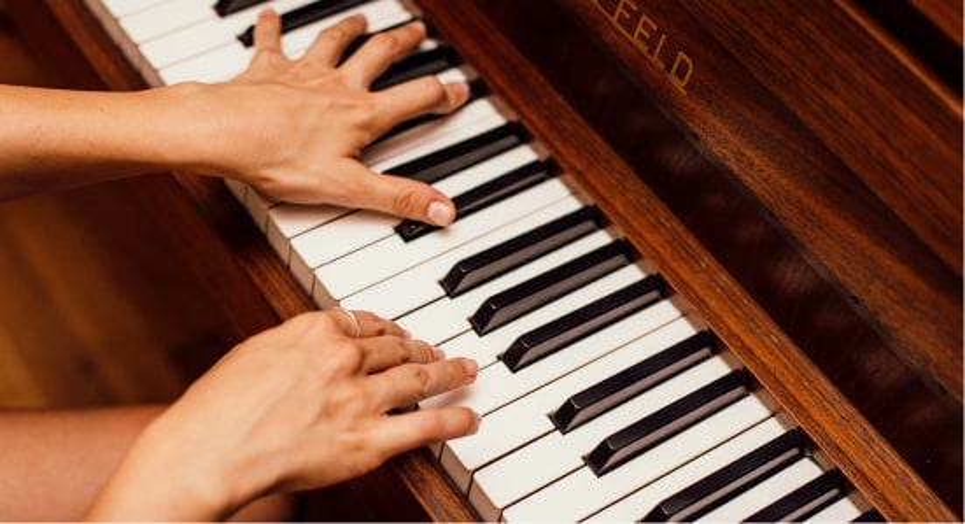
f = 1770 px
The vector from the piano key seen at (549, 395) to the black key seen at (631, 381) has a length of 4.2 centimetres.
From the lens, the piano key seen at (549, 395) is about 89.0 centimetres away.
